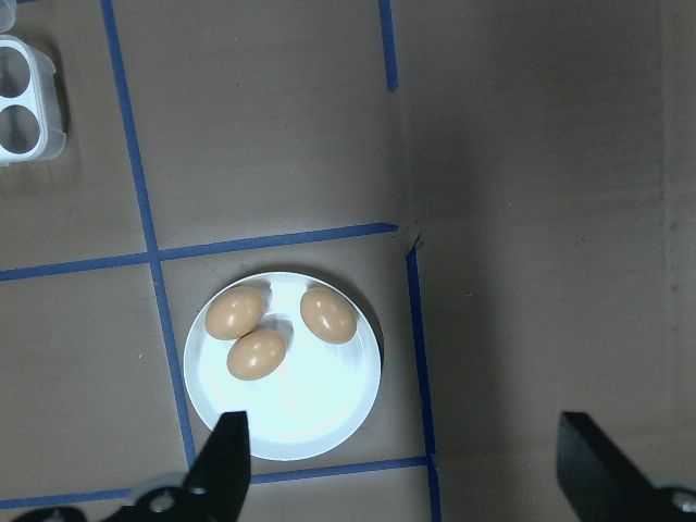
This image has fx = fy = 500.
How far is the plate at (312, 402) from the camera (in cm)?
47.2
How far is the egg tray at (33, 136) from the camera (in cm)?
41.1
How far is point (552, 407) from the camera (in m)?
0.489
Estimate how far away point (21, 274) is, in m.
0.474
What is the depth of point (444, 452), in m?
0.499
